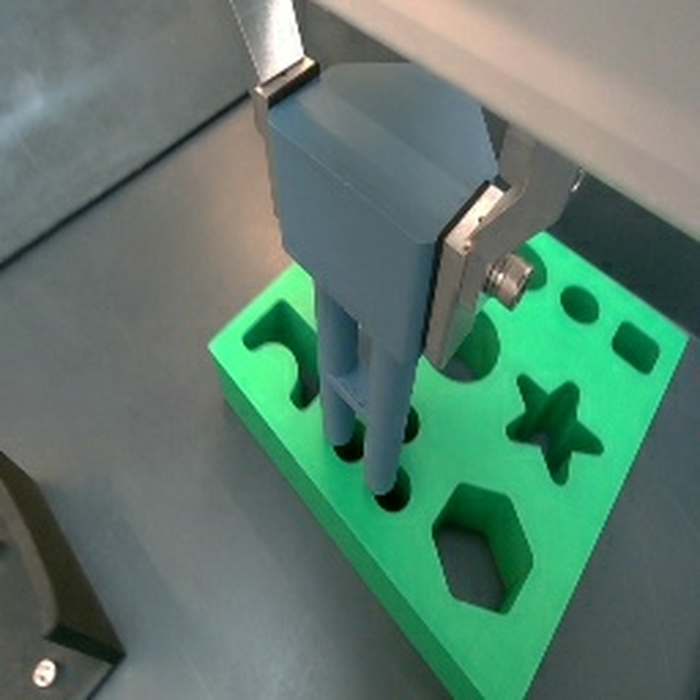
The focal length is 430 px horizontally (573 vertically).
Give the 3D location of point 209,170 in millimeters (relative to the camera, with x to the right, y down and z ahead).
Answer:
(-135, -137, 433)

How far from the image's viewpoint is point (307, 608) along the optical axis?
0.833 feet

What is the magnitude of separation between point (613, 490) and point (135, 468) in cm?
29.9

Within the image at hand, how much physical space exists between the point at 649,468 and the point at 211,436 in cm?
30.6

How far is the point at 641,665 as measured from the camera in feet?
0.791

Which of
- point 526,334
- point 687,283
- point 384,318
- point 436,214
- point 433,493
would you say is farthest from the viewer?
point 687,283

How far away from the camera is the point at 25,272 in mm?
373

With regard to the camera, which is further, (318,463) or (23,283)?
(23,283)

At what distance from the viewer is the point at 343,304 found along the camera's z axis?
0.149m

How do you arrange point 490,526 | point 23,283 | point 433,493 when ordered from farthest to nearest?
point 23,283
point 490,526
point 433,493

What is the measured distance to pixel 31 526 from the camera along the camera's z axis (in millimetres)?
224

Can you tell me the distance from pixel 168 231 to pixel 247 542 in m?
0.238

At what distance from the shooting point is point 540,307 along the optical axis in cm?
29.2

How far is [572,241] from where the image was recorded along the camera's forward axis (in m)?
0.385

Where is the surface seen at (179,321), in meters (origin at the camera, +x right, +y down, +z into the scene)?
(-0.133, -0.017, 0.348)

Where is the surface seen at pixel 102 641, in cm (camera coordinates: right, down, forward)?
(-12.6, 11.5, 22.2)

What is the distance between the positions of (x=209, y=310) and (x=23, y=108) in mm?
221

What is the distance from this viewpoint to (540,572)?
0.216 metres

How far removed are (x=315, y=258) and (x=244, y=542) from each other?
0.176 m

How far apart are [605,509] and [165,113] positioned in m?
0.466

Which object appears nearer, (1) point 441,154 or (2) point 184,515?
(1) point 441,154

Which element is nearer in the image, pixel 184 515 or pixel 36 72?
pixel 184 515

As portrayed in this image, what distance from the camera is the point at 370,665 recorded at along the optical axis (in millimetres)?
241
